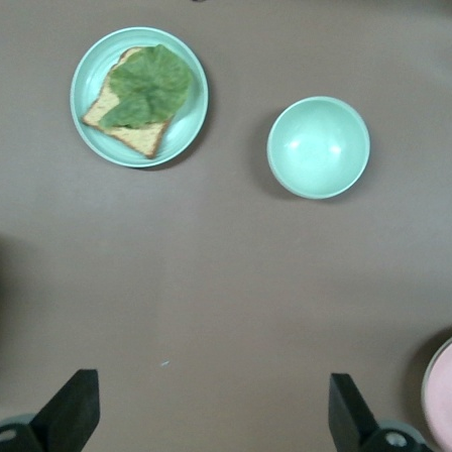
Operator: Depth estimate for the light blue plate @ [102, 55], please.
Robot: roughly 0.571 m
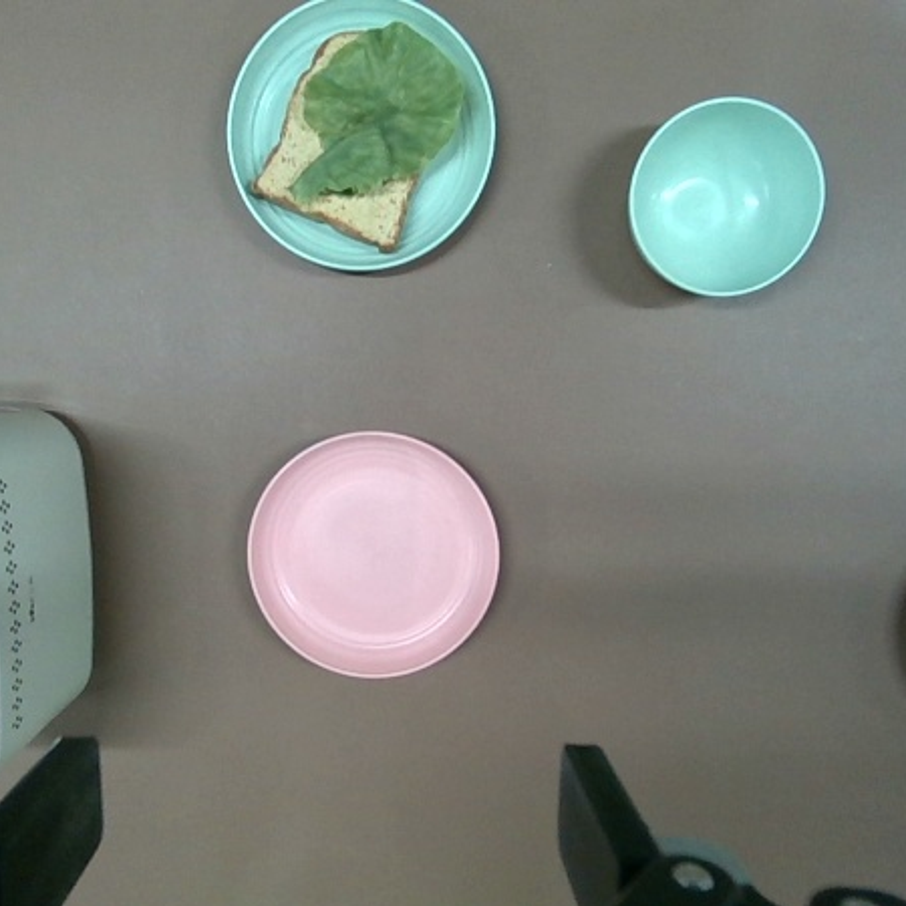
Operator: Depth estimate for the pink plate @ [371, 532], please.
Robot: roughly 0.637 m
